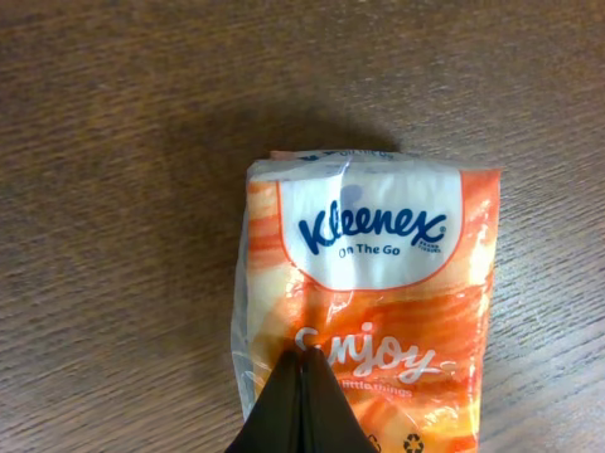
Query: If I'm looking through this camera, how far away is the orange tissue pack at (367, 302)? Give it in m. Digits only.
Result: 0.086
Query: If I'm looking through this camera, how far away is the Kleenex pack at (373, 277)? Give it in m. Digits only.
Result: 0.085
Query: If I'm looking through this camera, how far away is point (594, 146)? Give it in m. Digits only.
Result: 0.130
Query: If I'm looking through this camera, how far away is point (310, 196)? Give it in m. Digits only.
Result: 0.078
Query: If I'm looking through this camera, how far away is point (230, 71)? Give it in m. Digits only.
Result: 0.092
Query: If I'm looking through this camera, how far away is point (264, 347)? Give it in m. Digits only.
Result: 0.088
